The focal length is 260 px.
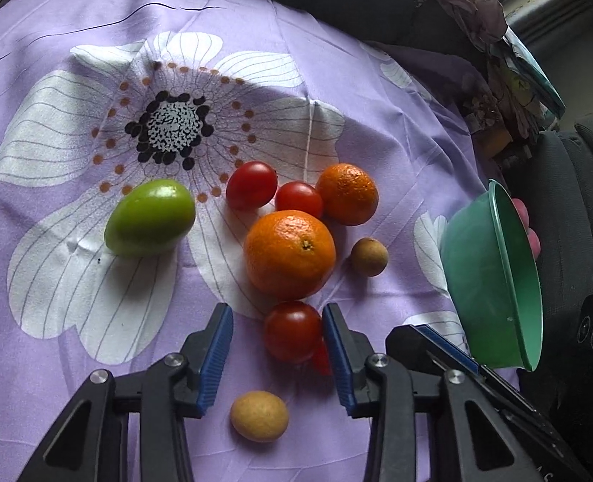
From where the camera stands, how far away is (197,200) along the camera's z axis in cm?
13.6

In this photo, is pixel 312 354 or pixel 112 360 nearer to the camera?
pixel 112 360

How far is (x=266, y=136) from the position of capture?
0.520 ft

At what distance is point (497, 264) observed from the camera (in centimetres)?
15.5

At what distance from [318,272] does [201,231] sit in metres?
0.065

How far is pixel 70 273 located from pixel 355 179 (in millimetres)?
162

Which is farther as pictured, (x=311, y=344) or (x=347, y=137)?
(x=347, y=137)

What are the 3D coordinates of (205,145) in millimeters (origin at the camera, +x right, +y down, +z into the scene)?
(-52, -56, 139)

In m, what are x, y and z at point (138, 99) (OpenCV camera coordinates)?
(-0.090, -0.083, 0.114)

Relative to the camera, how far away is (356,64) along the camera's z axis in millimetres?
302

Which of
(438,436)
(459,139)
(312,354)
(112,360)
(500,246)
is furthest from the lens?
(459,139)

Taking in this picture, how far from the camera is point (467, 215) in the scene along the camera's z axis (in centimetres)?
21.3

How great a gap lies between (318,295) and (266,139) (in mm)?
103

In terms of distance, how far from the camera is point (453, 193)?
30.2 cm

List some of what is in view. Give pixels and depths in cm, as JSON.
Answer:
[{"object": "pale longan", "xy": [260, 415], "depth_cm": 9.5}, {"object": "purple cloth", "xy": [68, 350], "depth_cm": 7.5}, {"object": "tomato", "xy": [292, 330], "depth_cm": 11.3}]

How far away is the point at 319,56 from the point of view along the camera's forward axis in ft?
0.846

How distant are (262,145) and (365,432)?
0.636 feet

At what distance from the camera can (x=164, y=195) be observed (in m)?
0.100
